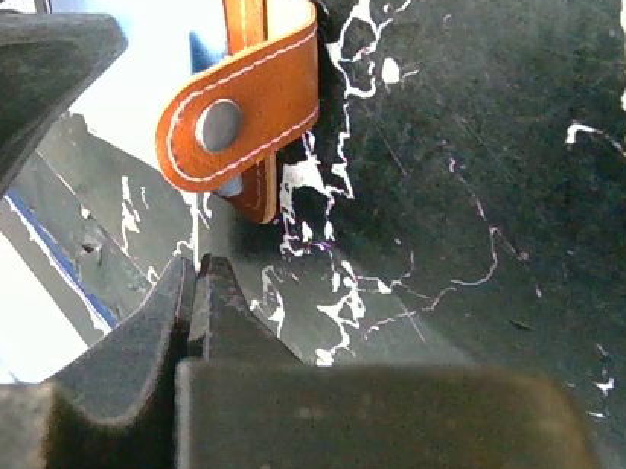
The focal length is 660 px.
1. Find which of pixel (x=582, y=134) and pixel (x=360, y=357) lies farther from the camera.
Pixel (x=360, y=357) lies farther out.
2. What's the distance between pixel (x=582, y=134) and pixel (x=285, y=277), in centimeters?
The distance is about 9.7 centimetres.
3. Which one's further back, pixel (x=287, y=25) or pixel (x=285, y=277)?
Pixel (x=285, y=277).
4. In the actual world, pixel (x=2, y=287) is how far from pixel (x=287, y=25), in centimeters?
That's roughly 43.6 centimetres.
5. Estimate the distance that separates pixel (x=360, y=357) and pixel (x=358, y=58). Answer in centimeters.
Roughly 8.0 centimetres in a straight line.
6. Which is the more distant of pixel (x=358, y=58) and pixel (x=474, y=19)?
Pixel (x=358, y=58), I'd say.
